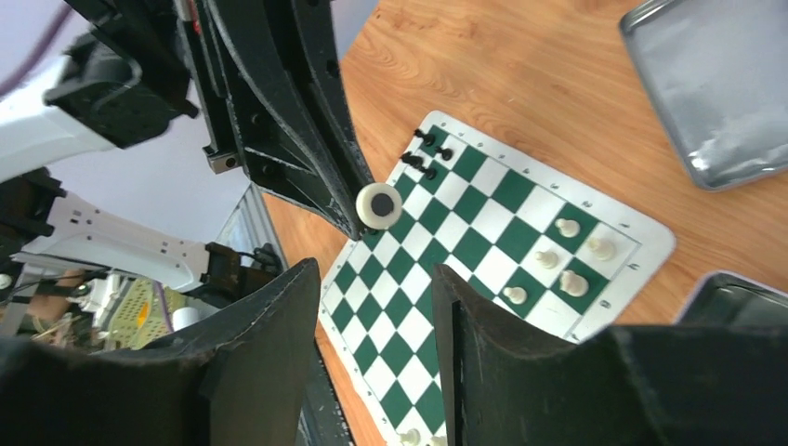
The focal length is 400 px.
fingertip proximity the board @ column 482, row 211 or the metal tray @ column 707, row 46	the board
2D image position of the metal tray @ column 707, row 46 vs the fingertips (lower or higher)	higher
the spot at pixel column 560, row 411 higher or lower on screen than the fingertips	lower
